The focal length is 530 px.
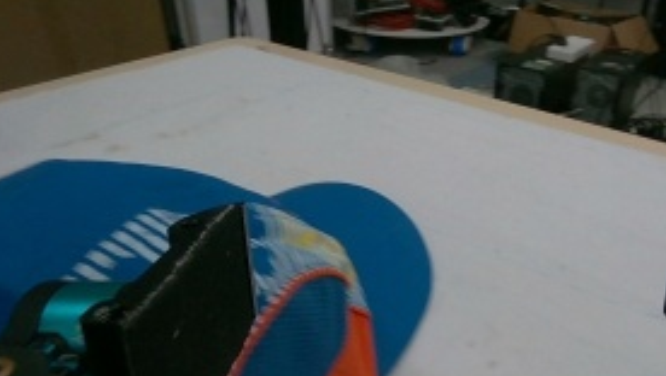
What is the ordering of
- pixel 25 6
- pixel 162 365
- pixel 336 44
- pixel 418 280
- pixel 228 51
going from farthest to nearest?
pixel 336 44 → pixel 25 6 → pixel 228 51 → pixel 418 280 → pixel 162 365

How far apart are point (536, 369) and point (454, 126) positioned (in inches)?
10.92

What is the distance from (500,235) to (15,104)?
477mm

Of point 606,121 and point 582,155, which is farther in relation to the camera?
point 606,121

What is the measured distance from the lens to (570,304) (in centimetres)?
25.9

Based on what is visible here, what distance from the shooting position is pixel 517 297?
0.875 ft

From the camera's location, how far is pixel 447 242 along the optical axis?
1.027ft

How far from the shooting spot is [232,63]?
64.9 centimetres

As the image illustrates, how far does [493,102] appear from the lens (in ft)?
1.799

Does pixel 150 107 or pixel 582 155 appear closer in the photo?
pixel 582 155

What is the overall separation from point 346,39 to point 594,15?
134.8cm

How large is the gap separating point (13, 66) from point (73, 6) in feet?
0.873

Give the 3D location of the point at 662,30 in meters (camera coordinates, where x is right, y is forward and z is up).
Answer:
(1.641, 2.442, 0.795)

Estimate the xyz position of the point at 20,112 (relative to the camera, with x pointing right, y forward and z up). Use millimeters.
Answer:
(-285, 530, 69)

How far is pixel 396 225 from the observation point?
1.013 feet

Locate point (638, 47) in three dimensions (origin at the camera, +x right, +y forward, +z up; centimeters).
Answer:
(147.4, 238.2, 68.8)

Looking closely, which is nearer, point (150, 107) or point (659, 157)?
point (659, 157)

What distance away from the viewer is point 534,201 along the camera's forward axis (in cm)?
35.0

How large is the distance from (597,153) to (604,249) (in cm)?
14.1

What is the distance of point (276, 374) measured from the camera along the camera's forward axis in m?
0.157

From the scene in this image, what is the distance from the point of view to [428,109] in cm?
50.0

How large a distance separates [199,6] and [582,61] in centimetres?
137.8

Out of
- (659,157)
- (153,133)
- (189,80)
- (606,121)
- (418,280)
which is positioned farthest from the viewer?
(606,121)
